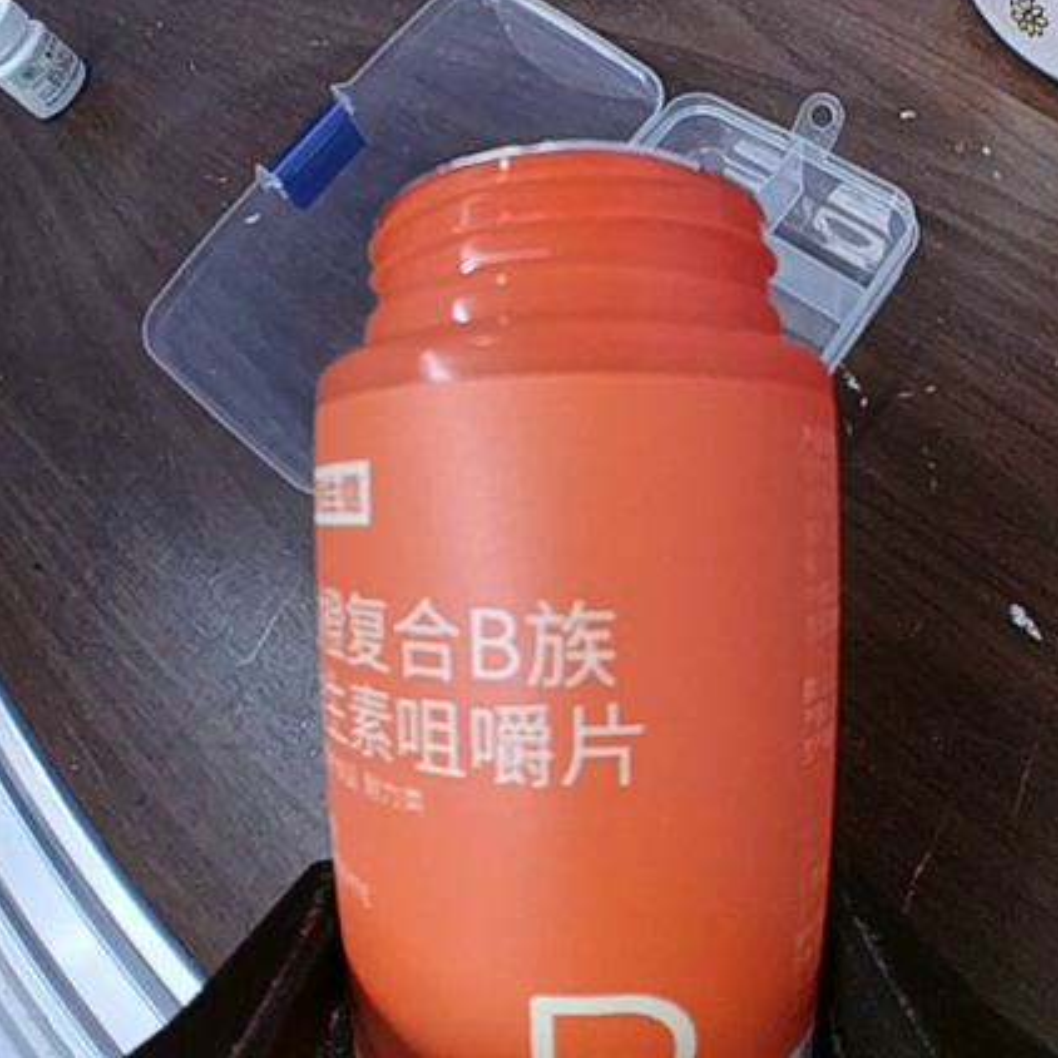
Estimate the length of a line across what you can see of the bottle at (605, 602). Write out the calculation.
Real span: about 4.6 cm
Endpoints: (319, 602), (838, 602)
Span in the image = 838 - 319 = 519 px
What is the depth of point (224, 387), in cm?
21.3
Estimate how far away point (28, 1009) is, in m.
0.170
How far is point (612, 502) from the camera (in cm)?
6.1
